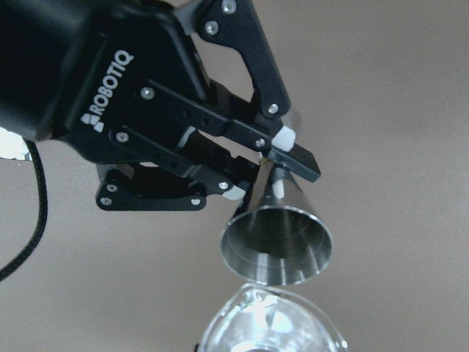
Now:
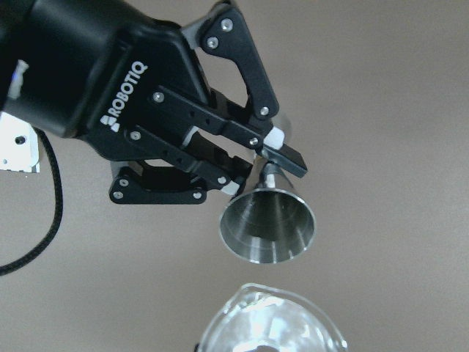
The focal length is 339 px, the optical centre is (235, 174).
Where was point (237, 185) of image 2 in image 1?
[242, 191]
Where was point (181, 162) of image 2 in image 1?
[176, 166]
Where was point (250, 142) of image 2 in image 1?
[257, 144]
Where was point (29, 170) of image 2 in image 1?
[22, 158]
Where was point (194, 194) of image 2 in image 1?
[192, 200]
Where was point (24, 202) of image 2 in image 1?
[18, 191]
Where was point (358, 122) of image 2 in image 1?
[371, 113]
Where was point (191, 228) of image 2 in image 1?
[191, 222]
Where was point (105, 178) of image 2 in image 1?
hidden
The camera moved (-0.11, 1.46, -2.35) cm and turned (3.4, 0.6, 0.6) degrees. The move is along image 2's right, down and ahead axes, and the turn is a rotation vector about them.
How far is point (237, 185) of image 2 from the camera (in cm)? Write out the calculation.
In image 1: (242, 191)
Lens distortion: small
Without the rotation = (242, 191) rotated by (-3.4, -0.6, -0.6) degrees = (239, 211)
Disparity in y = 211 - 185 = 26 px
Pixels from centre = 211 - 174 = 37 px
Depth = (focal length × move down - pixels from centre × move ahead) / disparity = (339 × 1.46 - 37 × (-2.35)) / 26 = (494.94 - (-86.95)) / 26 = 581.89 / 26 = 22.4 cm
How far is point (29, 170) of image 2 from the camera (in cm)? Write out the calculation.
In image 1: (22, 158)
Lens distortion: small
Without the rotation = (22, 158) rotated by (-3.4, -0.6, -0.6) degrees = (17, 180)
Disparity in x = 17 - 29 = -12 px
Pixels from centre = 17 - 235 = -218 px
Depth = (focal length × move right - pixels from centre × move ahead) / disparity = (339 × (-0.11) - (-218) × (-2.35)) / (-12) = (-37.29 - 512.3) / (-12) = -549.59 / (-12) = 45.8 cm
